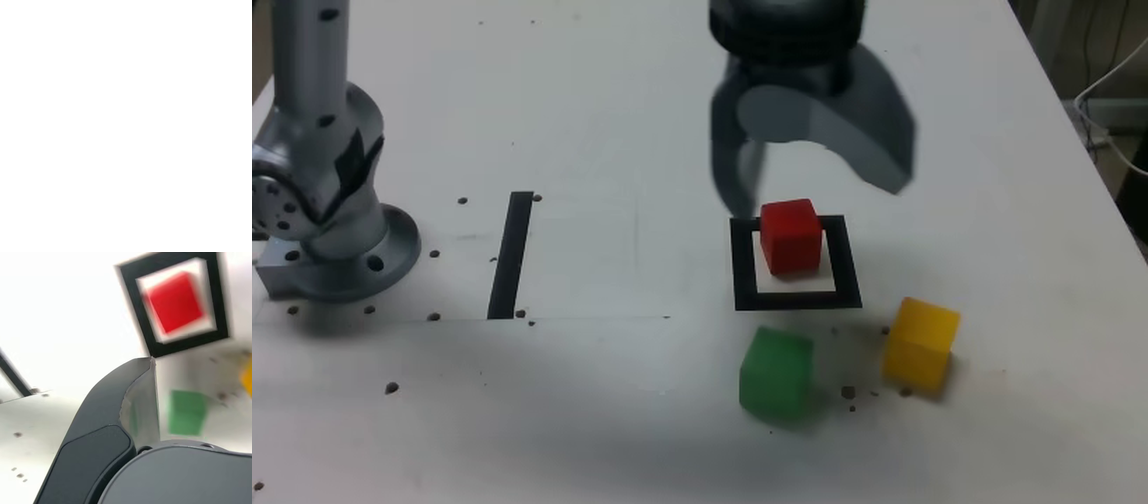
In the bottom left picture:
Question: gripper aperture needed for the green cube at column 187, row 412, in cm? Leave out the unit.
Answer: 4.3

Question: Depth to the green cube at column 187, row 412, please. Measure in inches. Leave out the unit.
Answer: 9.8

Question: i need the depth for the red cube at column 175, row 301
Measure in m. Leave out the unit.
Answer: 0.172

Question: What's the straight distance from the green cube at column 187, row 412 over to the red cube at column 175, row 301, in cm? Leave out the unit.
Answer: 13.2

